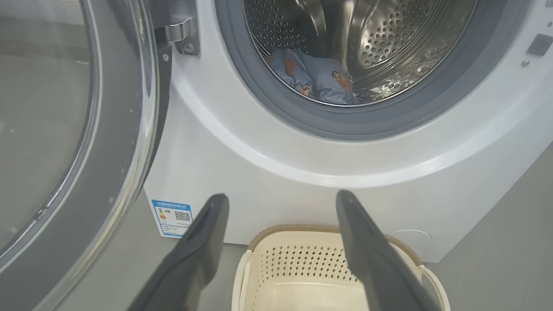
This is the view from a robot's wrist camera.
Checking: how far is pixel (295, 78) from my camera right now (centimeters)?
Around 44.4 centimeters.
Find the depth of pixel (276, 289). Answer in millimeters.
Around 476 millimeters.
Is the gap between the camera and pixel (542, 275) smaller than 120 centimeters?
Yes.
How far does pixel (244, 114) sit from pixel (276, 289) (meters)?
Around 0.317 meters.
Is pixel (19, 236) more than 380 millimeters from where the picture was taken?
No.
